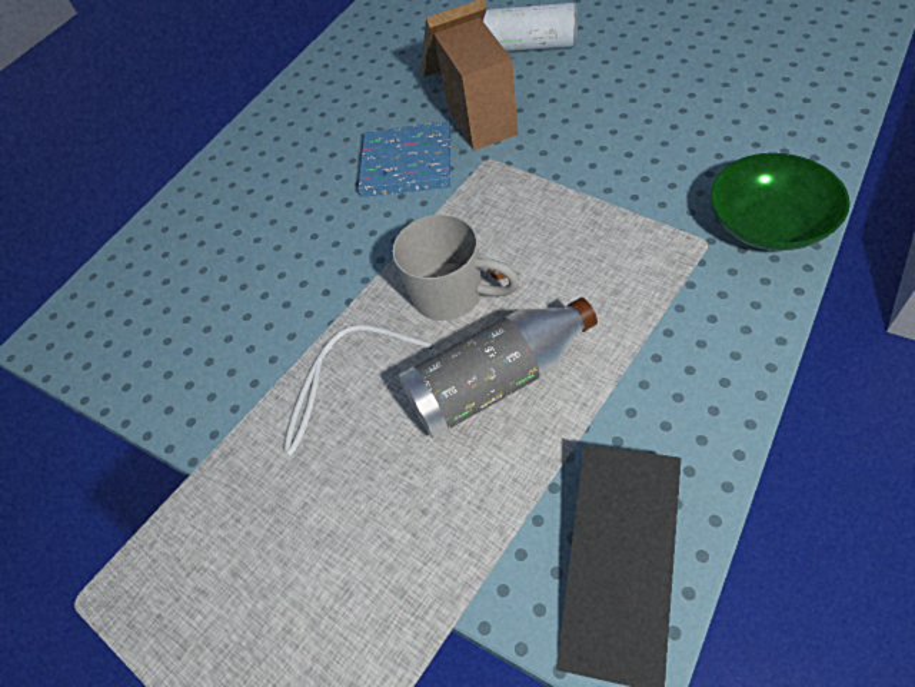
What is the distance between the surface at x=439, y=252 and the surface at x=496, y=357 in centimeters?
17.5 centimeters.

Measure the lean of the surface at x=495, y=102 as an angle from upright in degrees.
0°.

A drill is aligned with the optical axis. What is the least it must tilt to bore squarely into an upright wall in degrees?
55°.

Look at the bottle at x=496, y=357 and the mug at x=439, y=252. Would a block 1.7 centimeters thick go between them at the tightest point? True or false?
True.

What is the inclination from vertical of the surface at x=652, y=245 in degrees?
90°.

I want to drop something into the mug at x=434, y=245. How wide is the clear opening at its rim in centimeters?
7.9 centimeters.

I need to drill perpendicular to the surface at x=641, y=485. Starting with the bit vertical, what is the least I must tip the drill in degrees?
12°.

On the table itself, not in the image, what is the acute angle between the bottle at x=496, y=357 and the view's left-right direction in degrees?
29°.

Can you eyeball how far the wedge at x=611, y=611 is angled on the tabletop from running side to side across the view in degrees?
77°.

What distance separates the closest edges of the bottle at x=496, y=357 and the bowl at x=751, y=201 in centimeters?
16.6 centimeters.

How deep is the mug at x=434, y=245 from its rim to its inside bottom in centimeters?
6.7 centimeters.

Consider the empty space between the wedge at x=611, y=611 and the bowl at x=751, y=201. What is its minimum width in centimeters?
24.0 centimeters.

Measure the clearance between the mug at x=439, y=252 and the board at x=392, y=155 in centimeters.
11.9 centimeters.

